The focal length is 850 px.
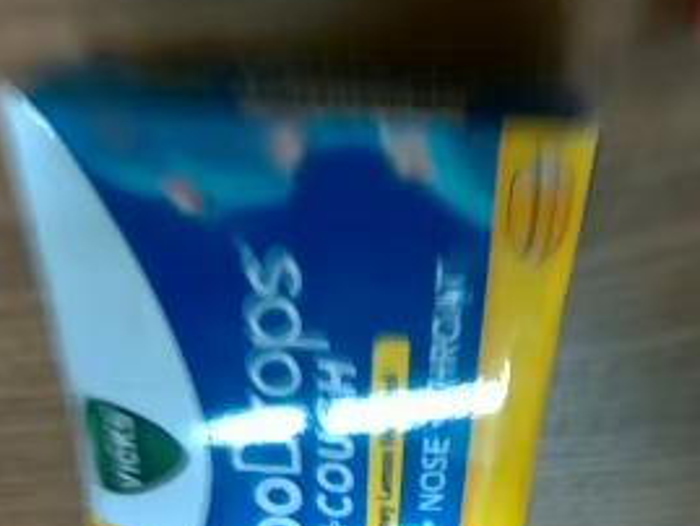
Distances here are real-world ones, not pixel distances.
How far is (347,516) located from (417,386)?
0.03 metres

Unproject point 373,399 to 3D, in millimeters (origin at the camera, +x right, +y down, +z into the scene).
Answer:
(4, 21, 131)

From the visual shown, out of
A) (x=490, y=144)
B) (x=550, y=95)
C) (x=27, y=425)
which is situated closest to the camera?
(x=490, y=144)

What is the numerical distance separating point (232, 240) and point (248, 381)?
0.02 meters

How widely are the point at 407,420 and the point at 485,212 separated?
1.44 inches

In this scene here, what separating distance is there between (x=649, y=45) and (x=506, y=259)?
1.84 inches

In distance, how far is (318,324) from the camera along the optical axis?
0.13 m

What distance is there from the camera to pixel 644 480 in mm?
175

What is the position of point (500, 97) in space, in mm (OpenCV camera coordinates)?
(25, -28, 144)

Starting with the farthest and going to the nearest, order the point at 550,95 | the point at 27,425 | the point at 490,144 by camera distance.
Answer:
1. the point at 27,425
2. the point at 550,95
3. the point at 490,144

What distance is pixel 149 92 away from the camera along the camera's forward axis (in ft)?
0.43

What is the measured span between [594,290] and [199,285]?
0.246 ft

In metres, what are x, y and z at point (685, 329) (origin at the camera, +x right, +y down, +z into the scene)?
(0.064, 0.013, 0.159)

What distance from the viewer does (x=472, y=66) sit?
0.14m

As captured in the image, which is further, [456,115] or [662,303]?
[662,303]

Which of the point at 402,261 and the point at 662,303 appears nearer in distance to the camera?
the point at 402,261

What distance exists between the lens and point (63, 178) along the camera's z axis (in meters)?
0.12

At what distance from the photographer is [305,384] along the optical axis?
131mm

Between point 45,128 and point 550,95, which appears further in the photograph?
point 550,95

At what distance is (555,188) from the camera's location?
0.12 metres

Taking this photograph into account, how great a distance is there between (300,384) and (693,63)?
82 millimetres

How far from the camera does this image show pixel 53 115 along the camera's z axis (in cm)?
11.9

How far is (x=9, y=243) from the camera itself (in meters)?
0.16
